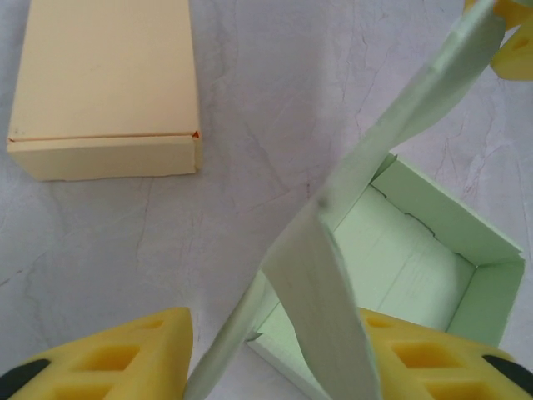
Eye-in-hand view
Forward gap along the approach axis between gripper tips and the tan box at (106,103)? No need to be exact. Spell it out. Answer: five inches
